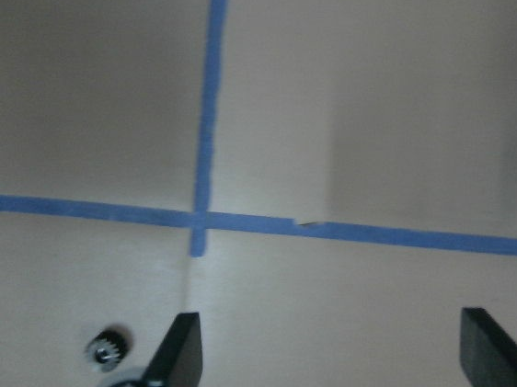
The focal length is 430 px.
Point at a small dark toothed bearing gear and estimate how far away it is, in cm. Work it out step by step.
Pixel: (107, 349)
Opposite edges: (94, 338), (118, 362)
Size in the image = √((118 − 94)² + (362 − 338)²) = 34 px
True size ≈ 2.1 cm
Distance from the camera = focal length × true size ÷ size in the image = 430 × 2.1 ÷ 34 = 26.6 cm
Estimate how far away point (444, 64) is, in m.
0.238
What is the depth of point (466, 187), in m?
0.244
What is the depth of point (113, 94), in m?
0.248
